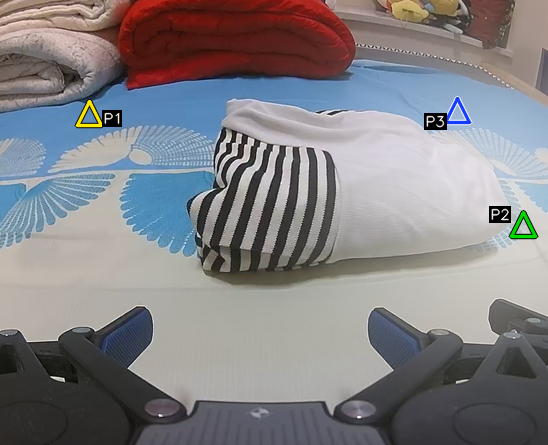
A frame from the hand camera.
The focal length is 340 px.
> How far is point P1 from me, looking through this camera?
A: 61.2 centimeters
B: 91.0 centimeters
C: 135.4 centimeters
A: 61.2 centimeters
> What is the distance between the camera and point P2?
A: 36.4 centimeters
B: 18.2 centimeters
A: 36.4 centimeters
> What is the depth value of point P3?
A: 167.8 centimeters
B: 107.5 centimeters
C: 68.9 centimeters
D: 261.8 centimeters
C: 68.9 centimeters
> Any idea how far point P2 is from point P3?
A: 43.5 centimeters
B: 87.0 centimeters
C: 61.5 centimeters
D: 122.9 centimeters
A: 43.5 centimeters
